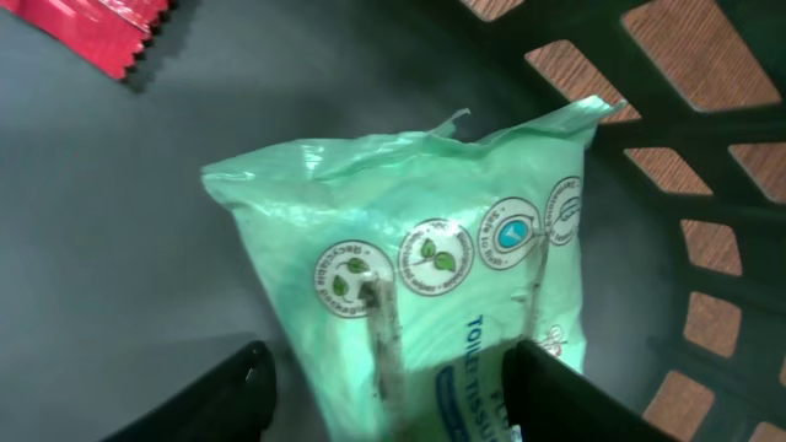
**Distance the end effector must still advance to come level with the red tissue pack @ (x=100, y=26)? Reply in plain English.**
Ignoring sideways offset, the red tissue pack @ (x=100, y=26) is ahead of the fingertips along the approach axis by 1.3 cm.

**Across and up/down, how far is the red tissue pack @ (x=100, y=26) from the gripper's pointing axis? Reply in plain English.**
The alignment correction needed for the red tissue pack @ (x=100, y=26) in the tool frame is 5.5 cm left and 7.3 cm up.

